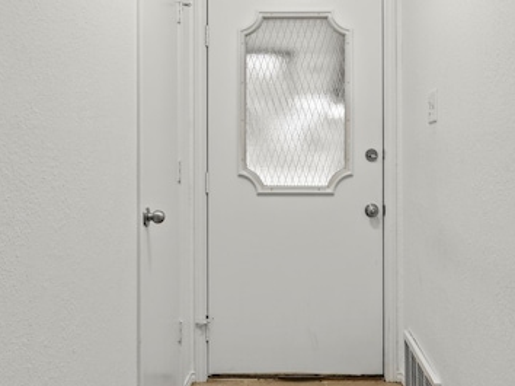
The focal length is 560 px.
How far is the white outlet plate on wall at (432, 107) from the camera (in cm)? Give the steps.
Opposite edges: (432, 90), (432, 124)
True span ≈ 12.9 cm
Span in the image = 124 - 90 = 34 px
Distance = focal length × true span / span in the image = 560 × 12.9 / 34 = 212.5 cm
